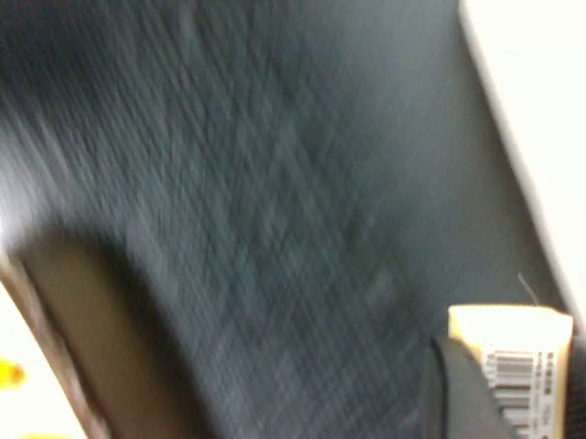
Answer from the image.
Which of point <557, 419> and point <482, 410> is at the greater distance from the camera?
Point <557, 419>.
Check whether the distance from the camera to point <445, 392> exceeds 200 mm.
Nope.
What's the range from the camera to point <482, 377>?
96 mm.
Give an estimate of the distance between point <482, 377> and point <445, 392>.
9 mm.
How far from point <482, 410> is point <557, 419>?
33 mm.
